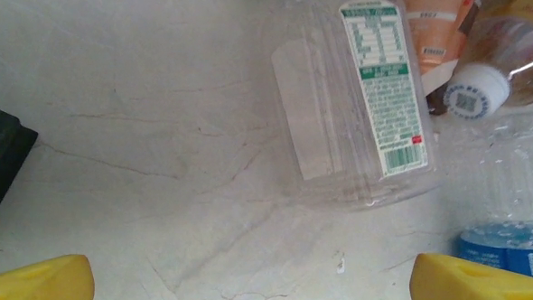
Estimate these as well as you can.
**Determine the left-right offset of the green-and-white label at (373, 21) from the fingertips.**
Right by 5.1 cm.

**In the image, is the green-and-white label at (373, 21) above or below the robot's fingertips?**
Above.

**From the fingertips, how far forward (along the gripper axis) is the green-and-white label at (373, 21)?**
Roughly 8.5 cm.

